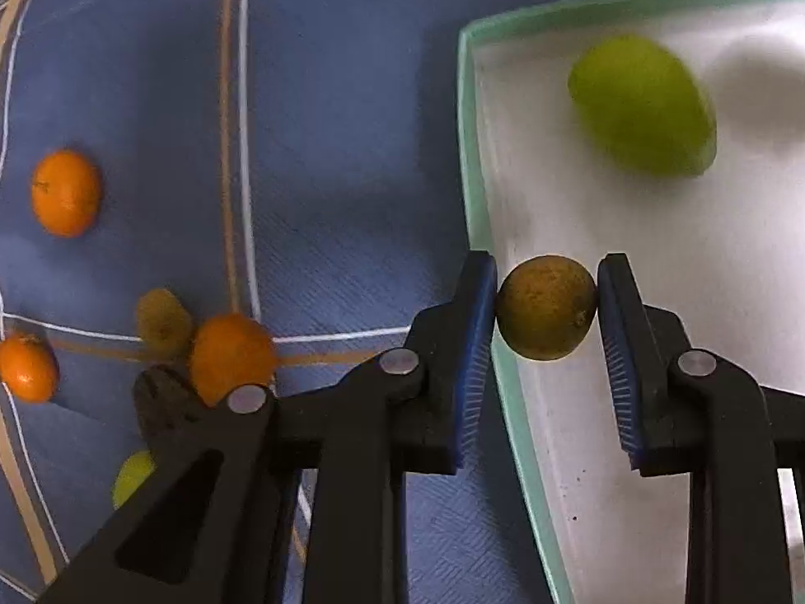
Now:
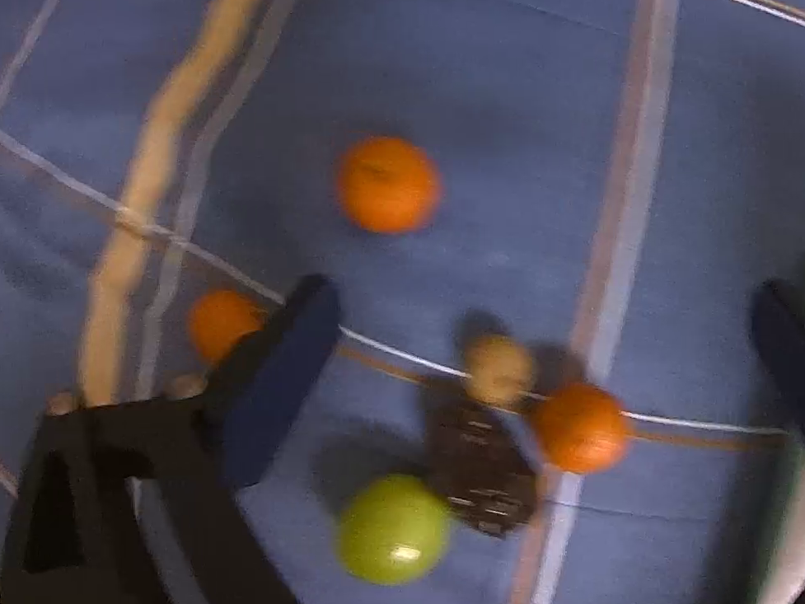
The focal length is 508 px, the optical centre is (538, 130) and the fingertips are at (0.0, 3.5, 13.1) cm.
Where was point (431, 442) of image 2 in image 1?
[132, 410]
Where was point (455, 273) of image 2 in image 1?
[132, 249]
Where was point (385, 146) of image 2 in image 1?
[49, 161]
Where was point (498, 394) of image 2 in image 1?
[164, 347]
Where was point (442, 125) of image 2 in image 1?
[102, 123]
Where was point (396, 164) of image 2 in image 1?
[54, 172]
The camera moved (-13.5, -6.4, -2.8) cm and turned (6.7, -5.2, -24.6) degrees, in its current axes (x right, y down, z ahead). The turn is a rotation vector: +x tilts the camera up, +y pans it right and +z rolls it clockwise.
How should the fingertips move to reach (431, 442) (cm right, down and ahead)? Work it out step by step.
Same point in image 1: (132, 410)
Lens distortion: too large to triangulate
Depth ≈ 15.8 cm
Right of the camera ≈ -4.0 cm
Down from the camera ≈ 11.5 cm
From the fingertips = (right, down, depth) − fingertips = (-4.0, 11.5, 15.8) − (0.0, 3.5, 13.1) = (-4.0, 8.0, 2.7) cm
If I closed now, would that point be between the fingertips? no
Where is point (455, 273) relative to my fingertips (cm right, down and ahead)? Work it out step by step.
Same point in image 1: (132, 249)
Lens distortion: too large to triangulate
Depth ≈ 20.1 cm
Right of the camera ≈ -3.4 cm
Down from the camera ≈ 5.9 cm
From the fingertips = (right, down, depth) − fingertips = (-3.4, 5.9, 20.1) − (0.0, 3.5, 13.1) = (-3.4, 2.4, 7.0) cm
If I closed now, would that point be between the fingertips? no
